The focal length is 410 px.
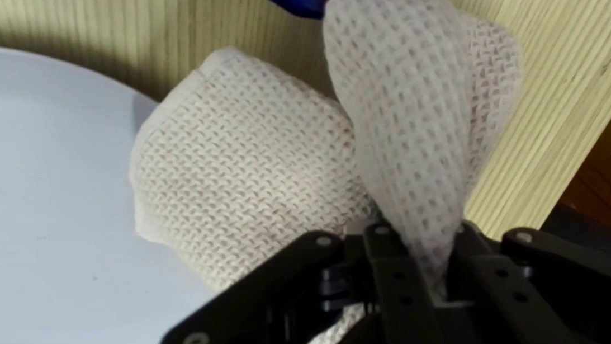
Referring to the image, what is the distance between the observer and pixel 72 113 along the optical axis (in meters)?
0.23

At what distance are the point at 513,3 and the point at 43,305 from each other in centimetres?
37.5

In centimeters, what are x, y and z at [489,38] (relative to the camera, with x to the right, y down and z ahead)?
(6.7, -4.8, 14.4)

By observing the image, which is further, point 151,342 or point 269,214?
point 151,342

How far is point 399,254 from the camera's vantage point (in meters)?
0.11

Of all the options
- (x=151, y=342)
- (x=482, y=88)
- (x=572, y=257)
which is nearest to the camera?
(x=572, y=257)

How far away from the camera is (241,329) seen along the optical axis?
0.09 metres

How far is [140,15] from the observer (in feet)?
0.68

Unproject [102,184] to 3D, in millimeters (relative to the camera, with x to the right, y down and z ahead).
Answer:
(-126, 8, 258)

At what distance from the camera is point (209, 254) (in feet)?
0.55

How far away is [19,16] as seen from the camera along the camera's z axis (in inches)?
7.98

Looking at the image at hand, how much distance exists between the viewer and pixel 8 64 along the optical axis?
205 mm

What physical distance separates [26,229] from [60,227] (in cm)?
2.0

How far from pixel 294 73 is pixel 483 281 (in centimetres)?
16.9

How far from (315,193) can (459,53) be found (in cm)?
7.3

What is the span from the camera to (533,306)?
0.08 m

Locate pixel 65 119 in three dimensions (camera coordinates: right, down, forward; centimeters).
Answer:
(-13.2, -2.9, 23.1)

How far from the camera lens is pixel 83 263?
0.963ft

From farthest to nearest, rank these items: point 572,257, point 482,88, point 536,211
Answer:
point 536,211 > point 482,88 > point 572,257

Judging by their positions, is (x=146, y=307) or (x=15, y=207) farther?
(x=146, y=307)

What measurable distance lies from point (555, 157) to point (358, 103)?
225 mm

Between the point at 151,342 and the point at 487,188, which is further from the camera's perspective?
the point at 151,342

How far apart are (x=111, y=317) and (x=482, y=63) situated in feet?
1.06
